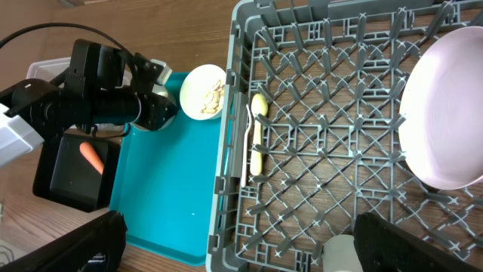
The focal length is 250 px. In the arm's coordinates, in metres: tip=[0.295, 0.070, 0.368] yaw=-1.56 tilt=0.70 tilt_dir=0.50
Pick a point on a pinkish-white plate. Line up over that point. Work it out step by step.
Pinkish-white plate: at (441, 101)
Spot straight below the gripper: (315, 189)
Offset right in the image ≈ 0.166 m
Offset up in the image ≈ 0.115 m
Image right, in the arm's axes = (cos(yaw), sin(yaw)) = (cos(-1.56), sin(-1.56)) = (0.011, -1.000)
Image up, in the arm's axes = (-sin(yaw), cos(yaw)) = (1.000, 0.011)
Move = offset right × image right + offset up × image up = 0.166 × (0.011, -1.000) + 0.115 × (1.000, 0.011) = (0.117, -0.165) m
Goal = tip + move = (0.295, 0.070) + (0.117, -0.165) = (0.412, -0.095) m
Distance to move = √(0.117² + (-0.165)²) = 0.202 m
Lined up before the move (within 0.02 m)? 0.202 ≥ 0.02, so no
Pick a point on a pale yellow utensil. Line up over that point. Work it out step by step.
Pale yellow utensil: at (259, 102)
Spot straight below the gripper: (315, 189)
Offset right in the image ≈ -0.094 m
Offset up in the image ≈ 0.160 m
Image right, in the arm's axes = (cos(yaw), sin(yaw)) = (cos(-1.56), sin(-1.56)) = (0.011, -1.000)
Image up, in the arm's axes = (-sin(yaw), cos(yaw)) = (1.000, 0.011)
Move = offset right × image right + offset up × image up = -0.094 × (0.011, -1.000) + 0.160 × (1.000, 0.011) = (0.159, 0.096) m
Goal = tip + move = (0.295, 0.070) + (0.159, 0.096) = (0.454, 0.166) m
Distance to move = √(0.159² + 0.096²) = 0.186 m
Lined up before the move (within 0.02 m)? 0.186 ≥ 0.02, so no
